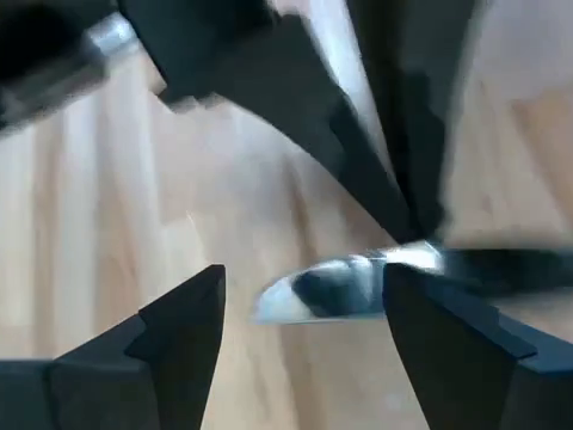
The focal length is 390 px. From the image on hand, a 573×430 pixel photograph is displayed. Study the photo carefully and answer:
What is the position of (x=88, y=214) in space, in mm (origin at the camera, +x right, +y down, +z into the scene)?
(-96, 0, 184)

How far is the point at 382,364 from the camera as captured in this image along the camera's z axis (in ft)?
0.36

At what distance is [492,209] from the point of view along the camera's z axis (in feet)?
0.35

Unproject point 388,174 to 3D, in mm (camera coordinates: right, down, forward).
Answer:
(27, -11, 103)

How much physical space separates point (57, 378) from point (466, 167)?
109 mm

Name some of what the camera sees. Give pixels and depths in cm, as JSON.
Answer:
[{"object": "slim shiny knife", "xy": [349, 287], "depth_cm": 11.9}]

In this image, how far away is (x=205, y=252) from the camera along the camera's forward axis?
0.15m

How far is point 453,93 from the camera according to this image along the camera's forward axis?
9.1 centimetres

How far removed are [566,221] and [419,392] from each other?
56mm

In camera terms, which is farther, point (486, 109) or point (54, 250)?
point (54, 250)

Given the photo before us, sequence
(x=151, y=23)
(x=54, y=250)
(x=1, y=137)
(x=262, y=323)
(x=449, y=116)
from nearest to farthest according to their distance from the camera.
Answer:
(x=151, y=23), (x=449, y=116), (x=262, y=323), (x=54, y=250), (x=1, y=137)

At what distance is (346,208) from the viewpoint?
12.5 cm

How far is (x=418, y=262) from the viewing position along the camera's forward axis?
112 millimetres

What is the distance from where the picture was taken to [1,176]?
0.755 ft

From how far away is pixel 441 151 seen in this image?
0.328 ft

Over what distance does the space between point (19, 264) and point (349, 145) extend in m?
0.20

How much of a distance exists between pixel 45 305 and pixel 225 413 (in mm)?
115

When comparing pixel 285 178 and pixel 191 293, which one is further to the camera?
pixel 285 178
